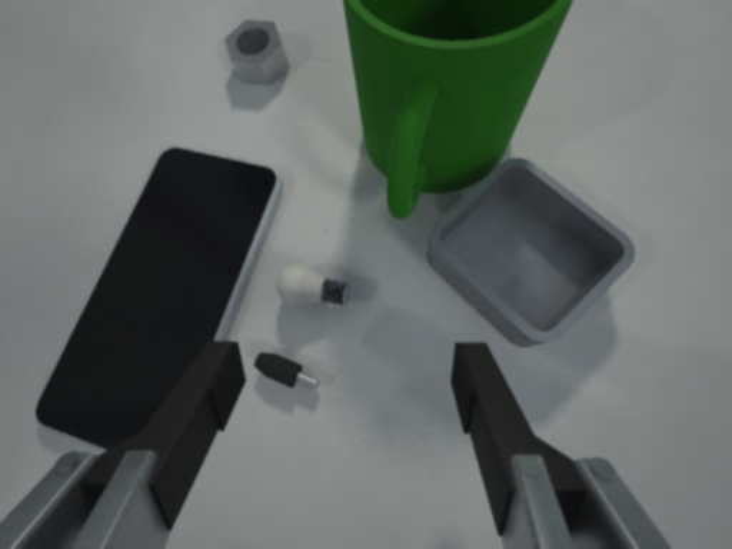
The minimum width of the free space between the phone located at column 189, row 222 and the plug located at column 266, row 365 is 0.9 in.
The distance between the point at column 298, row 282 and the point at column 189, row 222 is 3.0 in.
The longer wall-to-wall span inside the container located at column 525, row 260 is 2.4 in.
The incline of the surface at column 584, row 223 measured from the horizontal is 89 deg.
